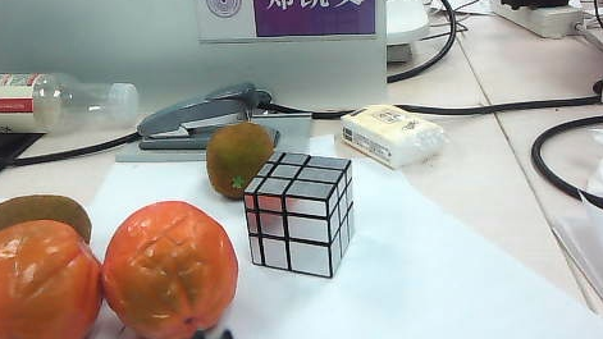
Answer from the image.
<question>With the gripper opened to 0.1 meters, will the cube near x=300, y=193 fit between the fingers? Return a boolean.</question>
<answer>true</answer>
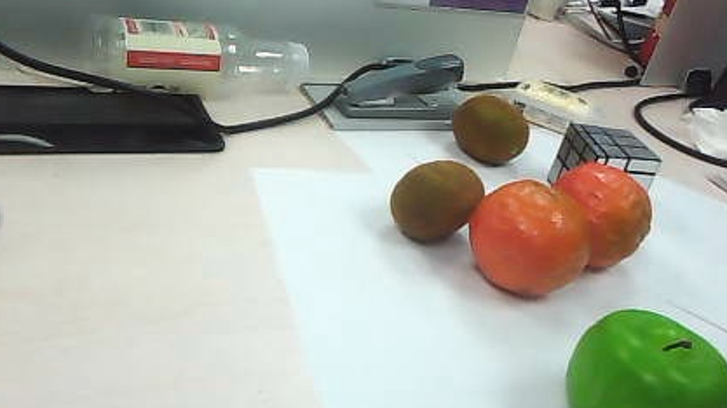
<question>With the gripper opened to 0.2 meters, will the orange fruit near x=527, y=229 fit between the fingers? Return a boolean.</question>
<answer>true</answer>
